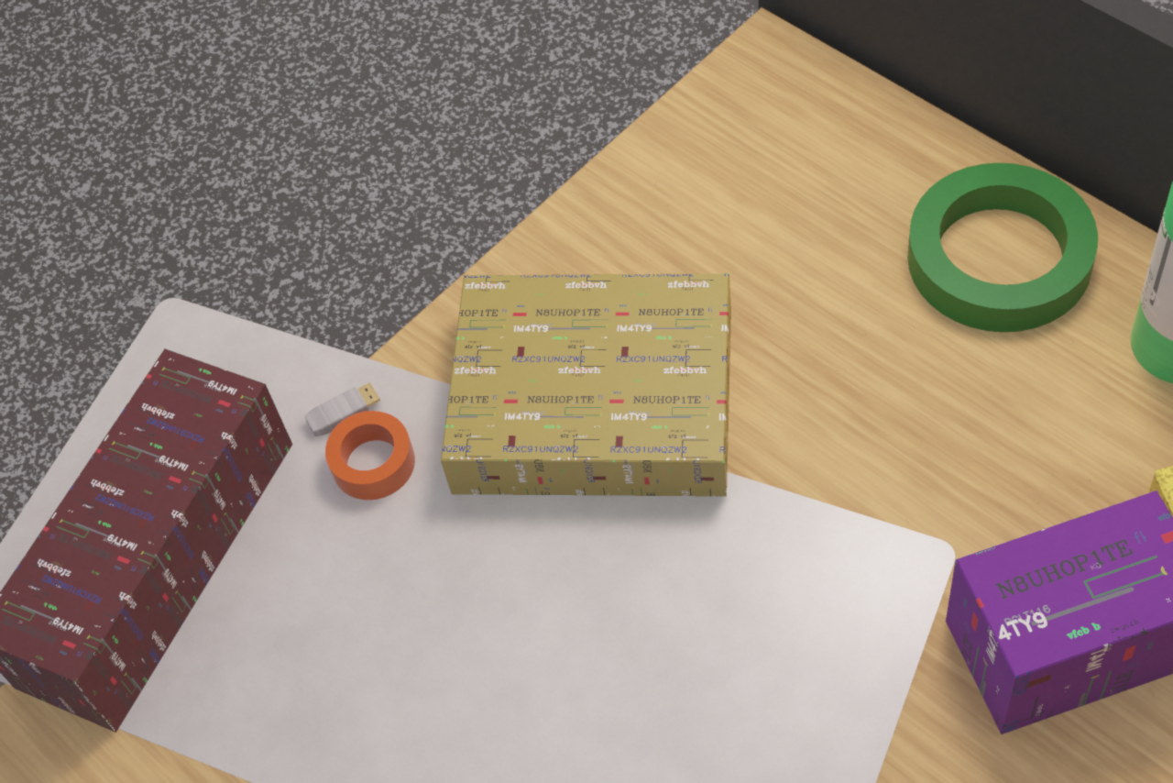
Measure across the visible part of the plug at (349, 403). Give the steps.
Real size ≈ 4.5 cm
Edge pixels: (309, 426), (374, 390)
Apparent size = √((374 - 309)² + (426 - 390)²) = 74 px
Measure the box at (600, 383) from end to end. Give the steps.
Real size ≈ 16.2 cm
Edge pixels: (450, 382), (728, 385)
Apparent size = √((728 - 450)² + (385 - 382)²) = 278 px
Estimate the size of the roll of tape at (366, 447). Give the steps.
Real size ≈ 5.4 cm
Edge pixels: (353, 414), (387, 495)
Apparent size = √((387 - 353)² + (495 - 414)²) = 88 px
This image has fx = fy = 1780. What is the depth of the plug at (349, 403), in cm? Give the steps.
Depth = focal length × real size / apparent size = 1780 × 4.5 / 74 = 108.2 cm
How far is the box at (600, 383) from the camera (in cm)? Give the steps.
Depth = focal length × real size / apparent size = 1780 × 16.2 / 278 = 103.7 cm
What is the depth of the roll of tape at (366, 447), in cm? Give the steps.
Depth = focal length × real size / apparent size = 1780 × 5.4 / 88 = 109.2 cm
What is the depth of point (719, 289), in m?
1.058
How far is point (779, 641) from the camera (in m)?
0.975
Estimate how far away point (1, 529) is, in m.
1.889
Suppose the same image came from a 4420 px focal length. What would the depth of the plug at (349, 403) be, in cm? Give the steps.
Depth = focal length × real size / apparent size = 4420 × 4.5 / 74 = 268.8 cm
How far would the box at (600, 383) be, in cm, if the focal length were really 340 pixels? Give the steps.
Depth = focal length × real size / apparent size = 340 × 16.2 / 278 = 19.8 cm
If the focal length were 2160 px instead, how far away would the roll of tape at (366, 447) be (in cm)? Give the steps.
Depth = focal length × real size / apparent size = 2160 × 5.4 / 88 = 132.5 cm
